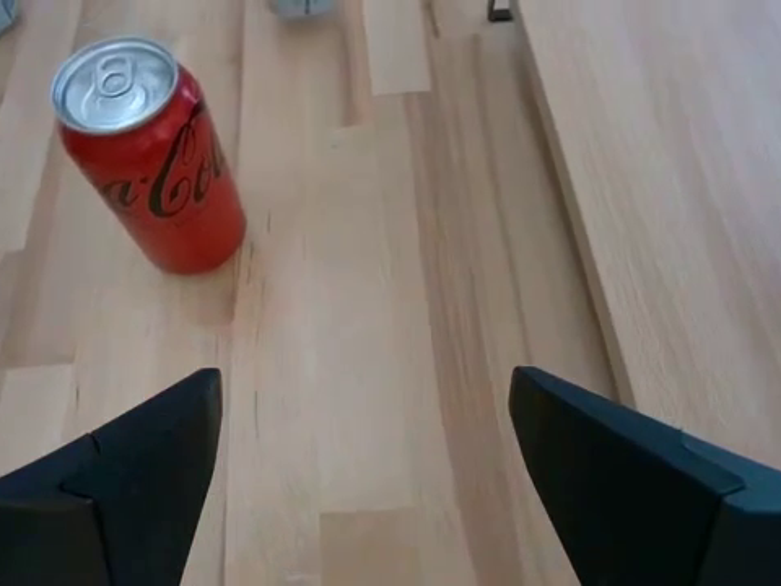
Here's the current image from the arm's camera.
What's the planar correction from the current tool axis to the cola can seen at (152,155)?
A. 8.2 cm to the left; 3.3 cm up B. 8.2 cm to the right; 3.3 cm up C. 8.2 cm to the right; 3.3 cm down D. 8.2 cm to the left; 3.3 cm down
A. 8.2 cm to the left; 3.3 cm up
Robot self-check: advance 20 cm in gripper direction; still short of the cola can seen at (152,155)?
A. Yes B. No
B. No
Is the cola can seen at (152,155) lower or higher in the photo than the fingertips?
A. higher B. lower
A. higher
